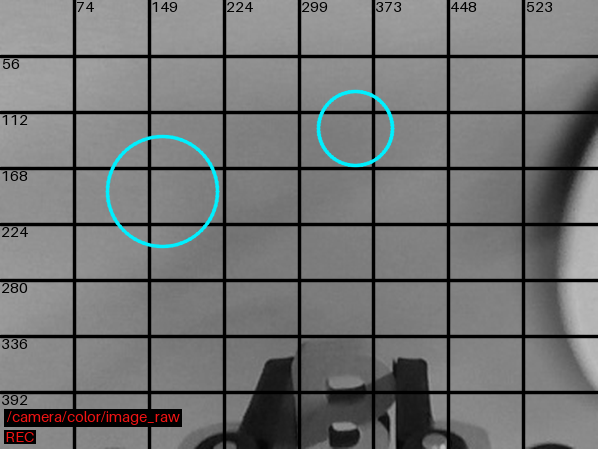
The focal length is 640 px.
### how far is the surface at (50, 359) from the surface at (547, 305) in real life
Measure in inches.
7.7

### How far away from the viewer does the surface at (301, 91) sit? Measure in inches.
8.7

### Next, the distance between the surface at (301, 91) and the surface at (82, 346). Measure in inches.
5.2

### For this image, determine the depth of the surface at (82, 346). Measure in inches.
10.4

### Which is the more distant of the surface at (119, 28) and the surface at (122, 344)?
surface at (122, 344)

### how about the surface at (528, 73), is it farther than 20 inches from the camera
no

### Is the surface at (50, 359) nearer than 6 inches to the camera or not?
no

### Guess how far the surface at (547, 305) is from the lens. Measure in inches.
9.6

